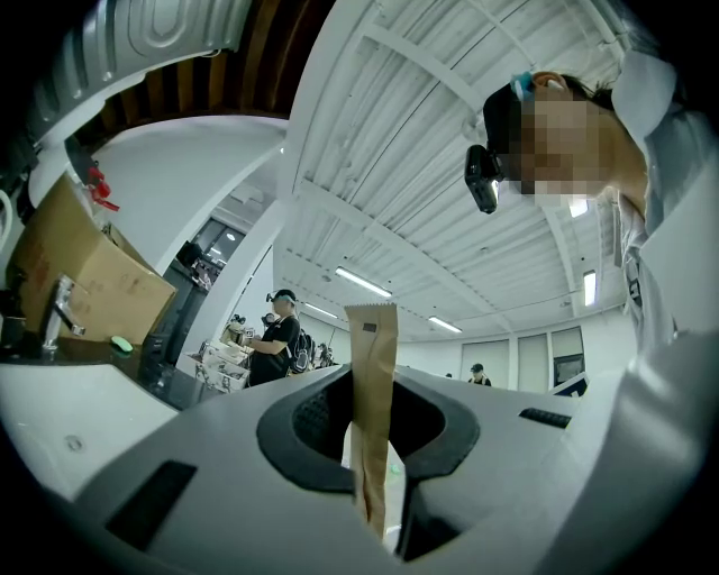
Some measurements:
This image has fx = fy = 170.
Question: Looking at this photo, is point [455, 346] or point [314, 256] farther from where the picture was taken? Tell me briefly.
Answer: Point [455, 346].

Question: Less than 100 cm from the camera: is that where point [322, 171] is?
Answer: no

Question: Any idea how far point [484, 323] is from point [498, 318]? No need to be exact. Tell me briefly.
Answer: approx 50 cm

